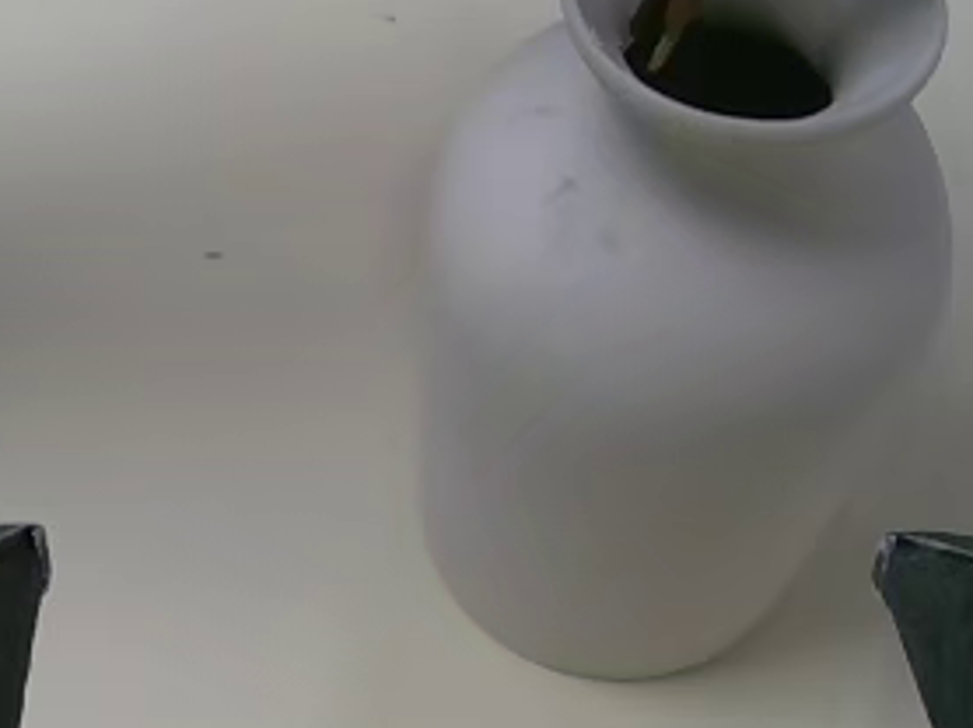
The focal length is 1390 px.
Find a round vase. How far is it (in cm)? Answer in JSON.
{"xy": [684, 386], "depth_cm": 19.7}
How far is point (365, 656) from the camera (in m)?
0.283
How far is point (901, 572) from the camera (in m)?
0.102
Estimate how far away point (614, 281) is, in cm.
19.2
